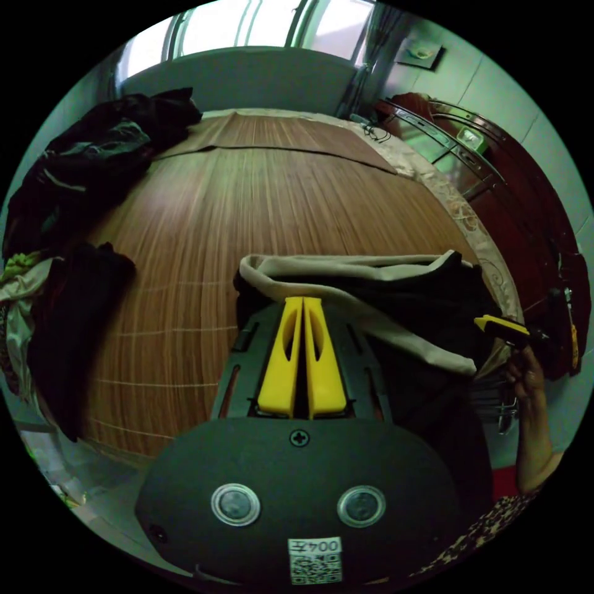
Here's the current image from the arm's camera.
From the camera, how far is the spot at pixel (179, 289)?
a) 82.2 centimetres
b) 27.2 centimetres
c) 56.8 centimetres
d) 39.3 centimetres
b)
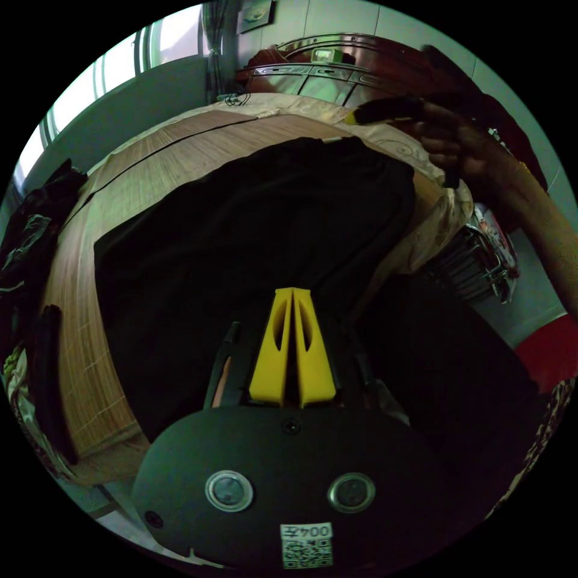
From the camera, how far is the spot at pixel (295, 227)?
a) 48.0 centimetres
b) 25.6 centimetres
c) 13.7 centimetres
b)
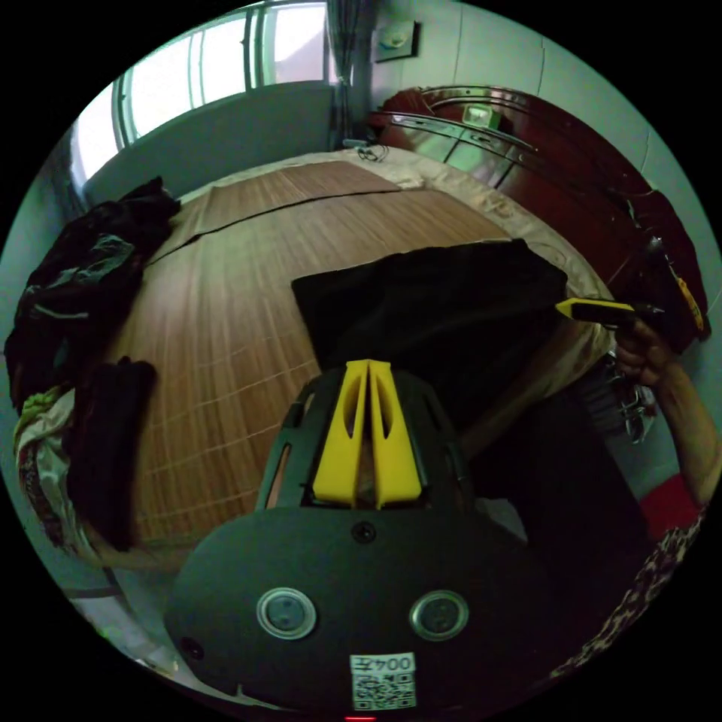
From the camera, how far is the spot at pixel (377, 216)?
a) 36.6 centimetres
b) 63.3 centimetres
b)
